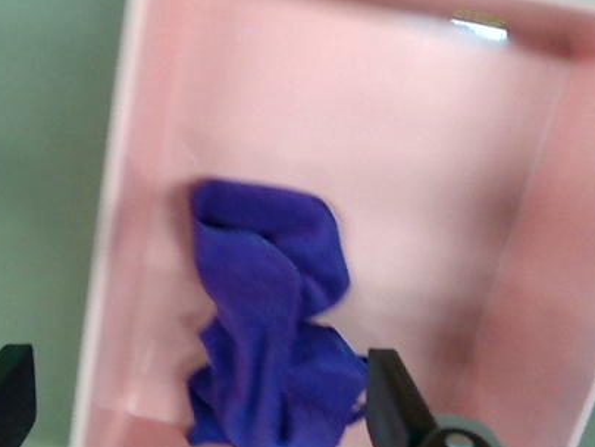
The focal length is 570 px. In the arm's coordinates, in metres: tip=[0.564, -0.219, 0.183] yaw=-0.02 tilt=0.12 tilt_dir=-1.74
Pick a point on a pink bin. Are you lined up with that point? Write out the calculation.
Pink bin: pixel (500, 180)
Going straight down, the gripper lands at: (227, 187)
Error right in the image: about 0.163 m
Error up in the image: about 0.000 m
Image right, in the arm's axes = (cos(yaw), sin(yaw)) = (cos(-0.02), sin(-0.02)) = (1.000, -0.020)
Image up, in the arm's axes = (-sin(yaw), cos(yaw)) = (0.020, 1.000)
Move = error right * image right + error up * image up = 0.163 * (1.000, -0.020) + 0.000 * (0.020, 1.000) = (0.163, -0.003) m
Goal = tip + move = (0.564, -0.219) + (0.163, -0.003) = (0.727, -0.222) m
Distance to move = sqrt(0.163^2 + (-0.003)^2) = 0.163 m
Lined up (within 0.02 m)? 0.163 >= 0.02, so no
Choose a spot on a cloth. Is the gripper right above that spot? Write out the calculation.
Cloth: pixel (278, 387)
Going straight down, the gripper lands at: (227, 187)
Error right in the image: about 0.027 m
Error up in the image: about -0.092 m
Image right, in the arm's axes = (cos(yaw), sin(yaw)) = (cos(-0.02), sin(-0.02)) = (1.000, -0.020)
Image up, in the arm's axes = (-sin(yaw), cos(yaw)) = (0.020, 1.000)
Move = error right * image right + error up * image up = 0.027 * (1.000, -0.020) + (-0.092) * (0.020, 1.000) = (0.025, -0.093) m
Goal = tip + move = (0.564, -0.219) + (0.025, -0.093) = (0.589, -0.312) m
Distance to move = sqrt(0.025^2 + (-0.093)^2) = 0.096 m
Lined up (within 0.02 m)? 0.096 >= 0.02, so no
